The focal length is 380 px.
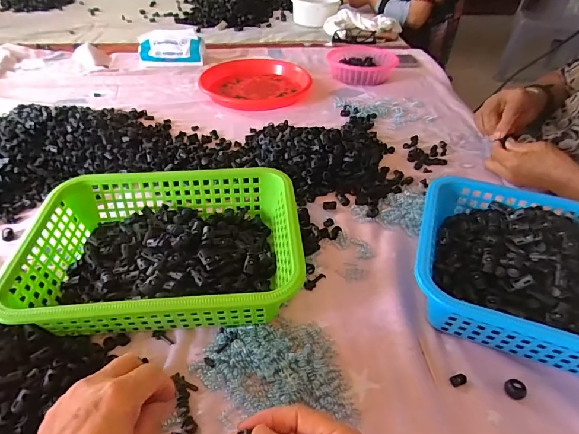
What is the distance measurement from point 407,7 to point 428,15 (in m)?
0.078

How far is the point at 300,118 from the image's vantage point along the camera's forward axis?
2.516ft

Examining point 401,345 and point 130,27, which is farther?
point 130,27

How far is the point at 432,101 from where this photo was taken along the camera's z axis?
0.871 m

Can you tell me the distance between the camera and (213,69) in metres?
0.887

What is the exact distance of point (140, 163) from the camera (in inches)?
23.77

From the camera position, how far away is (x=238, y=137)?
709 mm

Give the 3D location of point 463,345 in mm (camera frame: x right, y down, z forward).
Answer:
(180, 135, 402)

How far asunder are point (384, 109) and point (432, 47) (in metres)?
0.786

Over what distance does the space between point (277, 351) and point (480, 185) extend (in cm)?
33.1

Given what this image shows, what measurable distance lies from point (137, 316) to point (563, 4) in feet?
7.913

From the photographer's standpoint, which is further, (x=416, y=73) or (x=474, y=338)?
(x=416, y=73)

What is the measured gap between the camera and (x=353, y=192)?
0.593 m

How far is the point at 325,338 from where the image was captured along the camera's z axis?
0.402m

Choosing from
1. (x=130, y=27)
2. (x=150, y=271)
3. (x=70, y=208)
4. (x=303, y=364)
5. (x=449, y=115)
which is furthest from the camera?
(x=130, y=27)

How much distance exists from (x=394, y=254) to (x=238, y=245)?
19.9 centimetres

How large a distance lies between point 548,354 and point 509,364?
0.115ft

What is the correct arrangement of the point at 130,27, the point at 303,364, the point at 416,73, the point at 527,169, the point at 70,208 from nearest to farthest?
1. the point at 303,364
2. the point at 70,208
3. the point at 527,169
4. the point at 416,73
5. the point at 130,27

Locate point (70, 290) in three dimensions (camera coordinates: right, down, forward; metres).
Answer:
(-0.247, 0.083, 0.416)

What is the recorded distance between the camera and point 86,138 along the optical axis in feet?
2.019

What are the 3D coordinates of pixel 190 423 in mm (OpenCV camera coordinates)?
(-89, 185, 335)

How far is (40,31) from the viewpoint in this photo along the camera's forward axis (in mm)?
1188

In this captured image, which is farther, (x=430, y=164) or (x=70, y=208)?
(x=430, y=164)
